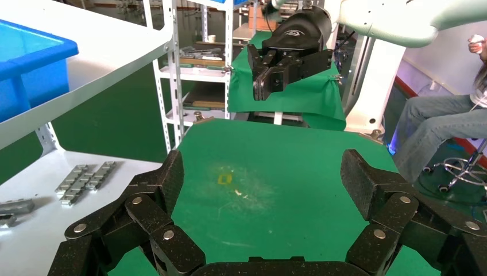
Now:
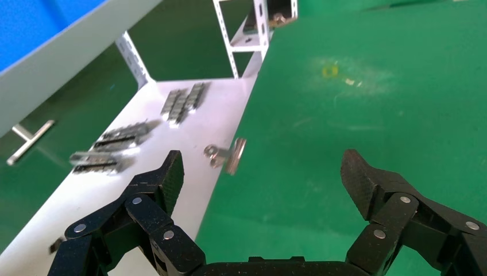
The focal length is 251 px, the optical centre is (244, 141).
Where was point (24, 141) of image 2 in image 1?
out of view
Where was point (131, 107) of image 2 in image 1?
[24, 176]
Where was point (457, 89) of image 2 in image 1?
[317, 214]
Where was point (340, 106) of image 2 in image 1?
[223, 218]
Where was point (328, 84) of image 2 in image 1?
[219, 192]
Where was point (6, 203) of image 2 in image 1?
out of view
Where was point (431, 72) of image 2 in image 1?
[302, 194]
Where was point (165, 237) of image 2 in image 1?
on the gripper
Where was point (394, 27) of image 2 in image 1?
[287, 145]
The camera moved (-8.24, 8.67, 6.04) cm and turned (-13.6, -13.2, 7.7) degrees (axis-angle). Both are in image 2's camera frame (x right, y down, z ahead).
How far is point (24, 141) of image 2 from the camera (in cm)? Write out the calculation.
Match in image 1: out of view, so can't triangulate
Estimated depth ≈ 191.7 cm
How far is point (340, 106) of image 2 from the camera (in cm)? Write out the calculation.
Match in image 1: (223, 218)
Lens distortion: small
With the camera's turn undone = (223, 218) rotated by (13.6, 13.2, -7.7) degrees = (287, 155)
Disparity in x = 287 - 340 = -53 px
Pixels from centre = 287 - 244 = 43 px
Depth = (focal length · move right - pixels from centre · move ahead) / disparity = (251 · (-8.24) - 43 · 6.04) / (-53) = (-2068.24 - 259.72) / (-53) = -2327.96 / (-53) = 43.9 cm
